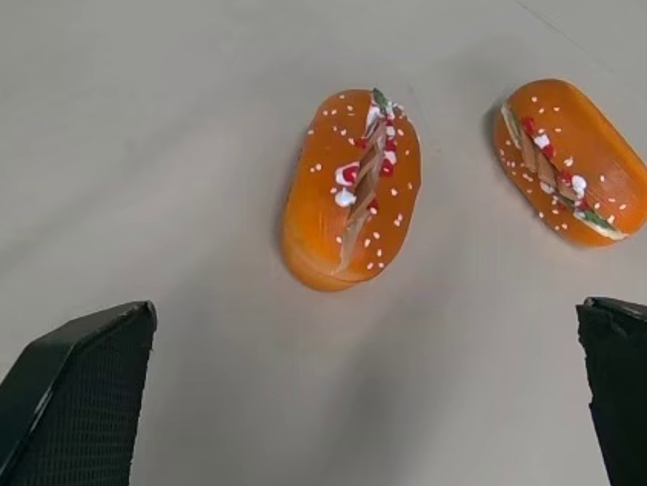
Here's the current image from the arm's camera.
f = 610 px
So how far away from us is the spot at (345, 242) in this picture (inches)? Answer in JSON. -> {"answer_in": 7.9}
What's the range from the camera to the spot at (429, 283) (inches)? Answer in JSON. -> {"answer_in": 9.1}
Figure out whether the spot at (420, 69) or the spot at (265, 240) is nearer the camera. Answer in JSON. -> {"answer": "spot at (265, 240)"}
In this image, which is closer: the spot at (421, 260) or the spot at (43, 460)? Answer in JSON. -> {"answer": "spot at (43, 460)"}
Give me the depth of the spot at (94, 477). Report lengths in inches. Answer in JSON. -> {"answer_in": 2.9}
